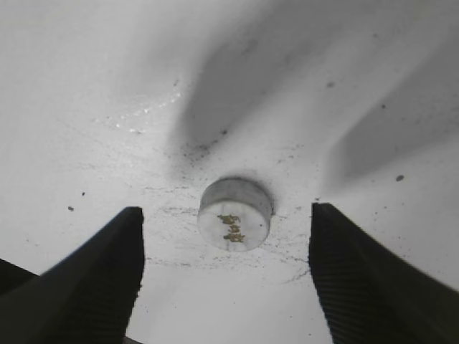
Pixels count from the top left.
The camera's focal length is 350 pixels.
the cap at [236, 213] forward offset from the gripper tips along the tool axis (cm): 1.2
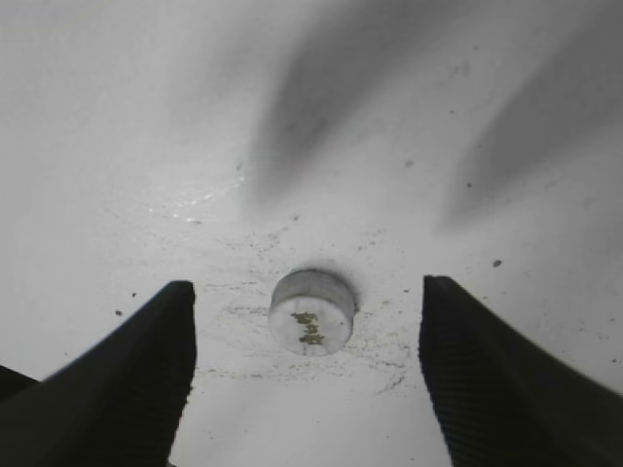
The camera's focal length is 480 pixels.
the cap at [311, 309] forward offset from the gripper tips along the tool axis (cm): 2.9
